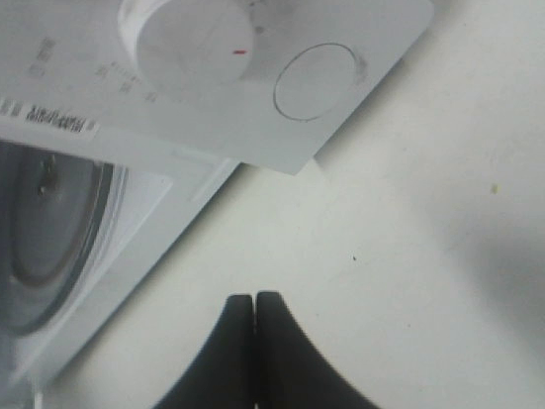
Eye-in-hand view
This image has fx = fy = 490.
distance between the knob near (x=186, y=32) and the flat round button near (x=318, y=80) (cm) = 6.7
object width the flat round button near (x=318, y=80) (cm) = 3.4
nearest to cam (the knob near (x=186, y=32)|the flat round button near (x=318, y=80)) = knob
